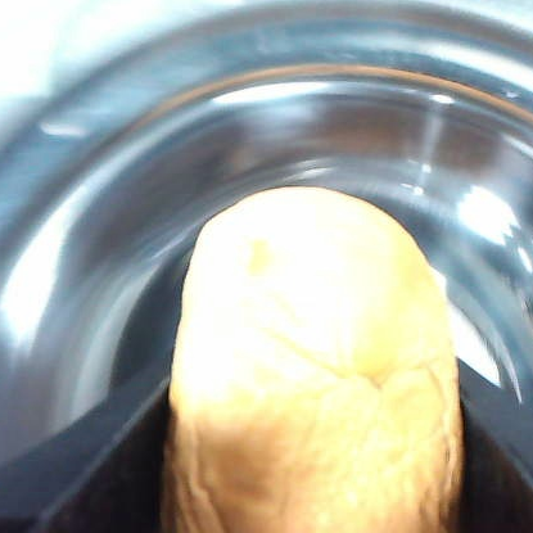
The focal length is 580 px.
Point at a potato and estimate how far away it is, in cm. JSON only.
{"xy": [316, 423], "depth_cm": 7.8}
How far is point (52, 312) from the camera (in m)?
0.174
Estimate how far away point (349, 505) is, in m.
0.075
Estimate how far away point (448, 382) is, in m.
0.088
